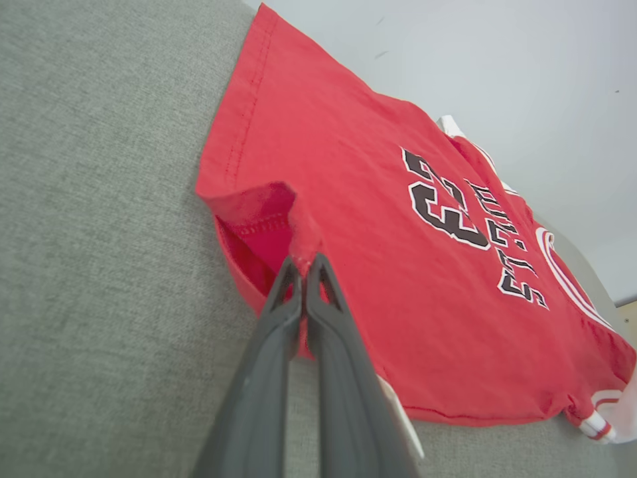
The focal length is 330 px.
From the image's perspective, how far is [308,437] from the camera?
0.378ft

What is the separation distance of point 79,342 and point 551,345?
0.916 ft

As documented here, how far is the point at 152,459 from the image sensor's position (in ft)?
0.285

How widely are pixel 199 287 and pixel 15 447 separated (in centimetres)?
6.2

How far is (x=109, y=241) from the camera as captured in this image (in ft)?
0.332

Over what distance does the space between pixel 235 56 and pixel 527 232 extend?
1.073 feet

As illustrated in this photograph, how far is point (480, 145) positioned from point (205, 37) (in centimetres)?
58.4

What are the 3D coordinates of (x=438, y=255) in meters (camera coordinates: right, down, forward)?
(0.074, 0.010, 0.206)

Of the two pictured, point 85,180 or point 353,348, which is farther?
point 85,180

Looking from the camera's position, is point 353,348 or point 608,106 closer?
point 353,348

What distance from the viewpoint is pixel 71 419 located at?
0.080 m

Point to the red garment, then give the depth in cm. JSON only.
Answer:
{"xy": [340, 200], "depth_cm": 17.8}

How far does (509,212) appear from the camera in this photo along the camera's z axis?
0.351 m

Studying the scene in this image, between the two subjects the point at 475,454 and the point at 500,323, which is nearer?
the point at 475,454

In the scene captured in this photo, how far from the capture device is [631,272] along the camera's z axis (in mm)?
1023

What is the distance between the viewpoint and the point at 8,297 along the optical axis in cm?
8.1

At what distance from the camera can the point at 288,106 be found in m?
0.196

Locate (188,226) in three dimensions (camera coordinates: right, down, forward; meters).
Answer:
(-0.050, -0.005, 0.120)
